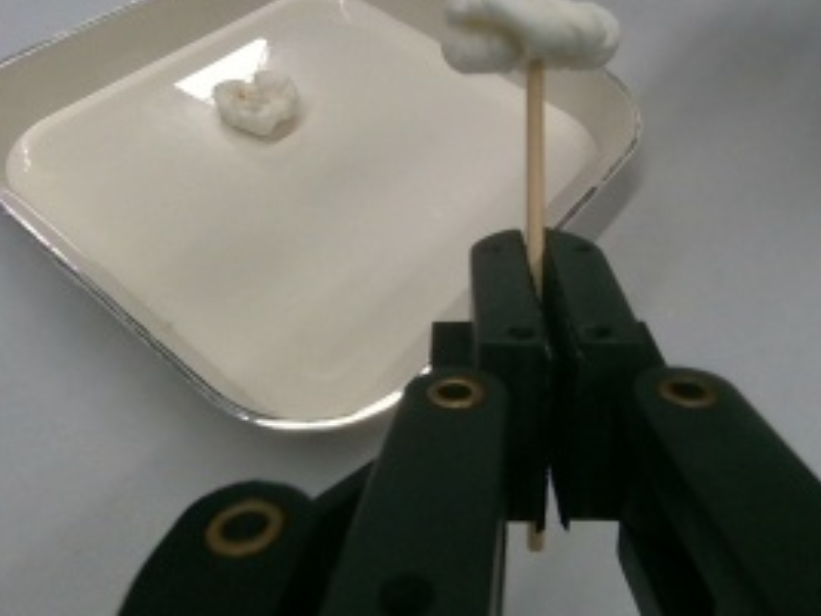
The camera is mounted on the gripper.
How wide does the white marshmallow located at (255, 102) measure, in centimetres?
2.2
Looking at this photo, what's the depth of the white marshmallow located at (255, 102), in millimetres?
195
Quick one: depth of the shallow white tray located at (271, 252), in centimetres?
17.4
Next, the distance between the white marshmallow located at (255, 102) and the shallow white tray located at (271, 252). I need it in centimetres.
4.9
